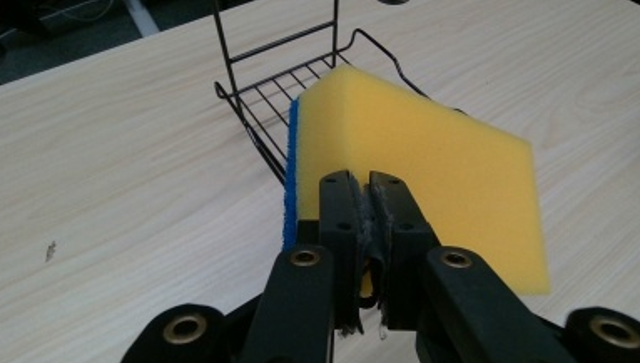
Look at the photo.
(1) What is the direct line distance between pixel x=186, y=89 and pixel x=44, y=168 in inches? Tell me briefly.
Solution: Close to 5.5 inches.
(2) Checking: how far is pixel x=423, y=34 from pixel x=589, y=196 in inches? Tell me briefly.
Solution: They're about 9.6 inches apart.
(3) Which object lies further away from the lens, pixel x=423, y=34 or pixel x=44, y=168? Tell me briefly.
Solution: It's pixel x=423, y=34.
(4) checking depth order, pixel x=186, y=89 or pixel x=600, y=276 nearer the camera? Tell me briefly.
Solution: Pixel x=600, y=276 is the nearer one.
(5) what's the real distance pixel x=627, y=181 to pixel x=557, y=158
Answer in inches. Tell me briefly.
Solution: About 2.3 inches.
(6) Tell me how far into the scene pixel x=627, y=181 sits, measured from the camera. Answer in inches. Tell me briefly.
Solution: Maybe 11.8 inches.
(7) depth of pixel x=589, y=196
Answer in inches. Tell me briefly.
Solution: Somewhere near 11.4 inches.
(8) Does pixel x=557, y=158 fall at a range of less than 7.5 inches from the camera? Write 1 for yes and 0 for no.
Solution: 0
